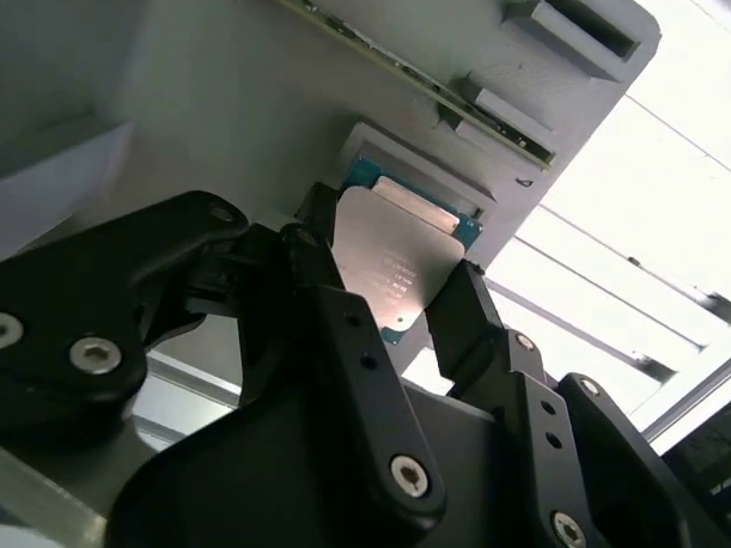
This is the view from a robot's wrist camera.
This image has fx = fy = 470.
The point at (407, 16) has a depth from the camera of 0.147 metres.
The cpu at (396, 255) has a depth from the camera of 0.144 metres.
The point at (111, 280) has a depth from the camera of 0.074 metres.
The point at (696, 318) has a depth from the camera of 0.211 metres.
The point at (561, 202) has a depth from the camera of 0.184 metres.
The point at (439, 153) has a depth from the camera of 0.167 metres.
Between the point at (696, 318) and the cpu at (396, 255), the distance is 0.156 metres.
The range from the camera to the point at (588, 137) is 0.164 metres.
